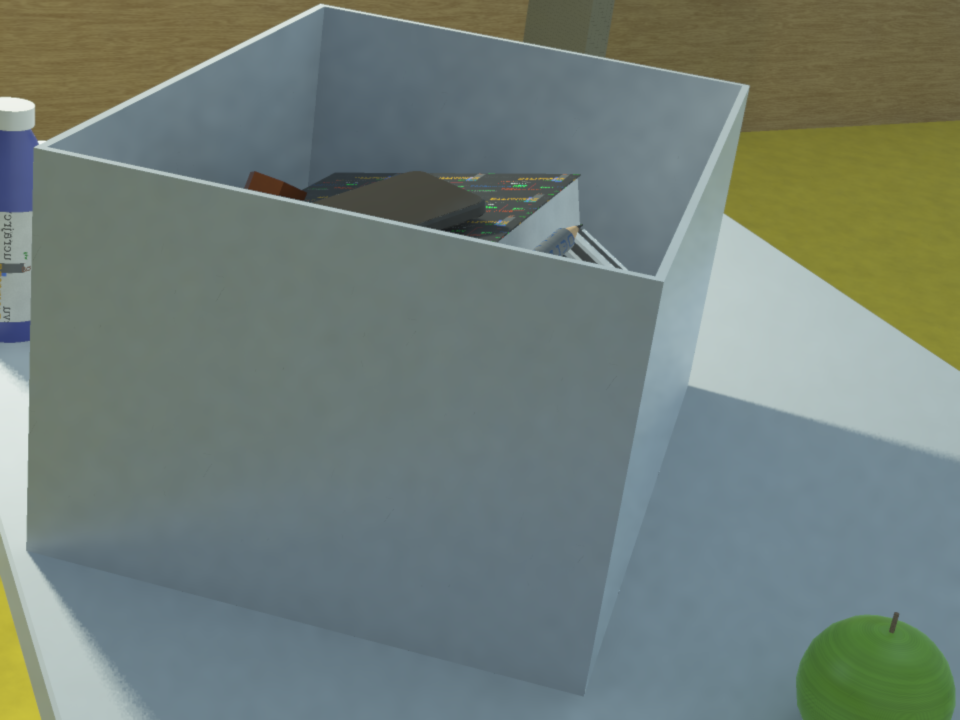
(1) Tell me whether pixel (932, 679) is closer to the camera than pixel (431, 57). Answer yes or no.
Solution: Yes
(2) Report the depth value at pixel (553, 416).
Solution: Approx. 73 cm
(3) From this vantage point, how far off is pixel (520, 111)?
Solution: Approx. 109 cm
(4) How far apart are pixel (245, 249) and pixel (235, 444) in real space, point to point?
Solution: Approx. 10 cm
